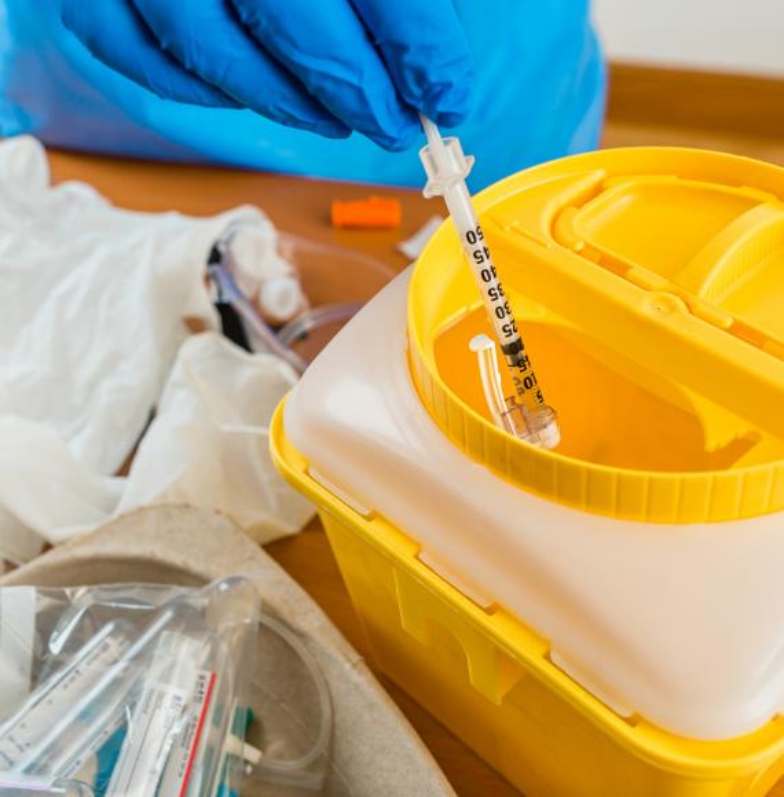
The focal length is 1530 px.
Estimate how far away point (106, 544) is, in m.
0.474
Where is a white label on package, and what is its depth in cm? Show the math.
Pixel: (189, 738)
Edge pixels: (171, 796), (209, 672)
Apparent size = √((209 − 171)² + (796 − 672)²) = 130 px
Actual size ≈ 3.6 cm
Distance = focal length × actual size / apparent size = 1530 × 3.6 / 130 = 42.4 cm
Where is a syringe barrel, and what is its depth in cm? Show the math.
Pixel: (494, 294)
Edge pixels: (453, 184), (535, 407)
Apparent size = √((535 − 453)² + (407 − 184)²) = 238 px
Actual size ≈ 6.4 cm
Distance = focal length × actual size / apparent size = 1530 × 6.4 / 238 = 41.1 cm
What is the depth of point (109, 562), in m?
0.473
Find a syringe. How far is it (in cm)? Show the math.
Pixel: (488, 285)
Edge pixels: (420, 114), (546, 447)
Apparent size = √((546 − 420)² + (447 − 114)²) = 356 px
Actual size ≈ 9.5 cm
Distance = focal length × actual size / apparent size = 1530 × 9.5 / 356 = 40.8 cm
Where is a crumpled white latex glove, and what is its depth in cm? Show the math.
Pixel: (219, 440)
Edge pixels: (205, 333), (252, 536)
Apparent size = √((252 − 205)² + (536 − 333)²) = 208 px
Actual size ≈ 7.3 cm
Distance = focal length × actual size / apparent size = 1530 × 7.3 / 208 = 53.7 cm
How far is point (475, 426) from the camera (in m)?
0.376
